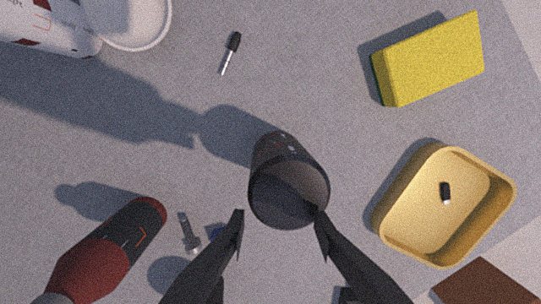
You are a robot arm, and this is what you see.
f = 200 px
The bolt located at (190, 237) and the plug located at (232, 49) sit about 10 inches from each other.
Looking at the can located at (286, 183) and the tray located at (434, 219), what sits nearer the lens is the can.
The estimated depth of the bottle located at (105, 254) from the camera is 7 inches.
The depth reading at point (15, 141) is 10 inches.
